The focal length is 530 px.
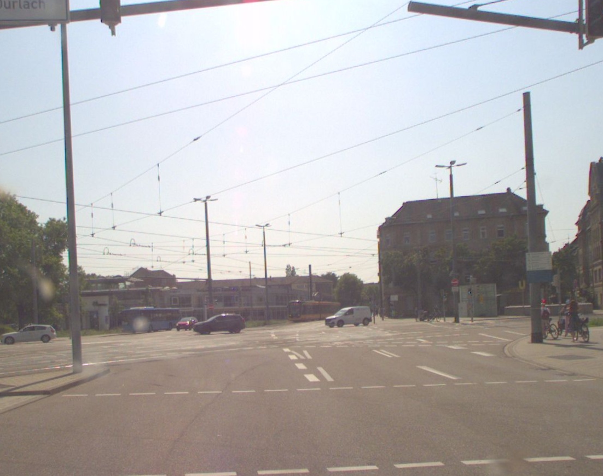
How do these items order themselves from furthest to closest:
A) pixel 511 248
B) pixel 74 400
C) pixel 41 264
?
pixel 511 248
pixel 41 264
pixel 74 400

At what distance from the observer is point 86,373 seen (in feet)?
42.5

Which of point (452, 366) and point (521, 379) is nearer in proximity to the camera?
point (521, 379)

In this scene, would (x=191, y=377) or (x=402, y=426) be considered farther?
(x=191, y=377)

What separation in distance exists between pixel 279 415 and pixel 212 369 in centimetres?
756

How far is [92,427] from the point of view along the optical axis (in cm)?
692

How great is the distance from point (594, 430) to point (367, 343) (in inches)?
697

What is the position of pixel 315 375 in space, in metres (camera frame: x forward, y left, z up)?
(13.38, -0.29, -3.45)

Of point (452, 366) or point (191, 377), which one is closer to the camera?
point (191, 377)

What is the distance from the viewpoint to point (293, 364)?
647 inches

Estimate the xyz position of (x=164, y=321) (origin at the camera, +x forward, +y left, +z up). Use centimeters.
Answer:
(6462, 1754, -1022)

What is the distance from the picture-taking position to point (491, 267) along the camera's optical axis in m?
82.7

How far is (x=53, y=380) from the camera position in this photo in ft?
37.7

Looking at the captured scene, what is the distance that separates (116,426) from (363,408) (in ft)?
13.1

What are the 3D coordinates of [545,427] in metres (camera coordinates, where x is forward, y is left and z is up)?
(7.23, -3.15, -2.48)

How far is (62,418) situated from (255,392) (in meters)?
4.00

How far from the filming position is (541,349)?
2020 centimetres

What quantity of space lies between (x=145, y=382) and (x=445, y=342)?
16.8 meters

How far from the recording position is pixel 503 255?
79.7 metres

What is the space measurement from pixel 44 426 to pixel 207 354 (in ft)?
41.9

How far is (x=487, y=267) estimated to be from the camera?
80966 millimetres

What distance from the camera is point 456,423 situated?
7.42 m

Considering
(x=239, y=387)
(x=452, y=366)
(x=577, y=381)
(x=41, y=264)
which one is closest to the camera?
(x=239, y=387)
